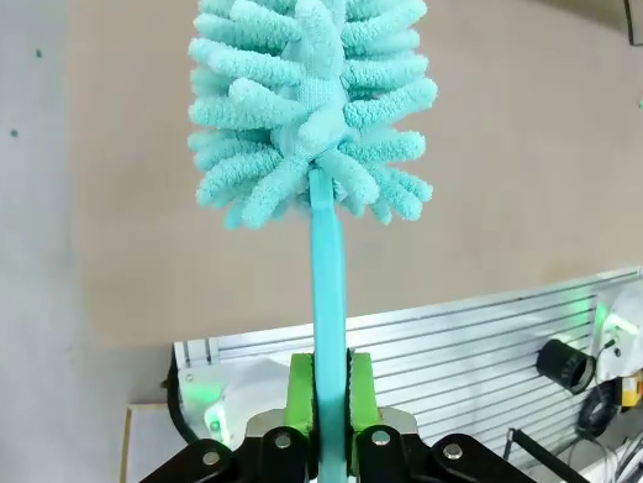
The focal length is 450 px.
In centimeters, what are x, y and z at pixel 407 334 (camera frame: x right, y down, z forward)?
(13.7, 14.5, 68.9)

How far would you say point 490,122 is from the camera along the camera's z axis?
0.51 metres

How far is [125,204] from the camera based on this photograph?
15.75 inches

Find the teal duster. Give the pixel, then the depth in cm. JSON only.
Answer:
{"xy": [311, 104], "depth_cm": 12.1}

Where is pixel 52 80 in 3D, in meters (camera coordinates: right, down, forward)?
(-0.744, -0.456, 1.038)

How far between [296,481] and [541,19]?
0.63 meters

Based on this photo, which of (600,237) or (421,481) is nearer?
(421,481)

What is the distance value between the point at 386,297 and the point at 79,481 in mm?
1425

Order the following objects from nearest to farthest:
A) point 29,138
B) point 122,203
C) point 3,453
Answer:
point 122,203
point 29,138
point 3,453

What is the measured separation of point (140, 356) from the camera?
4.132 feet

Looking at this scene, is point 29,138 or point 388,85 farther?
point 29,138

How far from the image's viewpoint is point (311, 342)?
0.63 metres

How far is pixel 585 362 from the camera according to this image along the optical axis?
0.74 metres

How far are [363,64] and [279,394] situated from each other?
0.51 metres

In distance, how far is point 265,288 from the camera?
1.505 ft

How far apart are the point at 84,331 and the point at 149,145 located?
1.03 metres

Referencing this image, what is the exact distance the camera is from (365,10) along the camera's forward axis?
12.7 cm

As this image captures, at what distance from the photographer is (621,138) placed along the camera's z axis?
0.59 metres
